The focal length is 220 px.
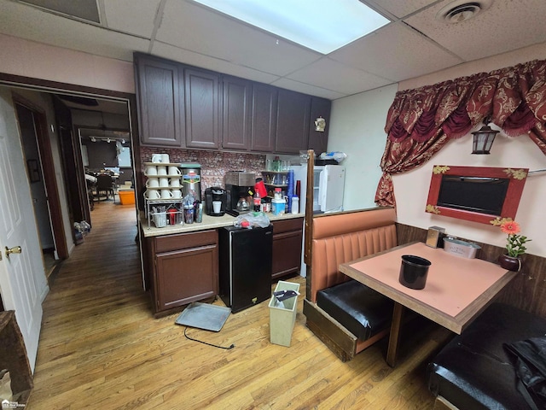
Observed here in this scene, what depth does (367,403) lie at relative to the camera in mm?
1378

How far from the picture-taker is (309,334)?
1.93 metres

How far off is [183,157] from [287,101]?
55.7 inches

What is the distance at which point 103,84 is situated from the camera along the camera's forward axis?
203 centimetres

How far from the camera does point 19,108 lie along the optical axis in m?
2.72

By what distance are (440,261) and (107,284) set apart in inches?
132

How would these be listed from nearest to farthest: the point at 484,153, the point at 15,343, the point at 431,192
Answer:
the point at 15,343, the point at 484,153, the point at 431,192

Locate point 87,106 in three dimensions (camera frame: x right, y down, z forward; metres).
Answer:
(-3.10, -1.65, 3.70)

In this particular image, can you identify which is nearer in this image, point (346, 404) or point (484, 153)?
point (346, 404)

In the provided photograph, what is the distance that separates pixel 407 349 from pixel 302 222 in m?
1.50

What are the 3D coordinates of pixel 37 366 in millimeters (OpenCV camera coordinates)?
(-1626, 1118, 1529)

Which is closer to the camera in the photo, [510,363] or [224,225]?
[510,363]

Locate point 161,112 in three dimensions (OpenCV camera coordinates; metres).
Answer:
(-1.03, -0.86, 2.05)

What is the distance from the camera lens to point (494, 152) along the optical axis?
1.82 meters

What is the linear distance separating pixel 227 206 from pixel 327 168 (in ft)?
4.20

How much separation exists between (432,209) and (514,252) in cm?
64

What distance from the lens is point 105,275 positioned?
108 inches

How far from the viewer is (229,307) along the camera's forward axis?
217cm

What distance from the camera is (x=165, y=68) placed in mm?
1993

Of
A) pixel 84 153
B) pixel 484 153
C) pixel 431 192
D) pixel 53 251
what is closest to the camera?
pixel 484 153

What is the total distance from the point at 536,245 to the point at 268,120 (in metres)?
2.60

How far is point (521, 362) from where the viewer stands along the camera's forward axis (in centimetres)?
108

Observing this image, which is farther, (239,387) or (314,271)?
(314,271)
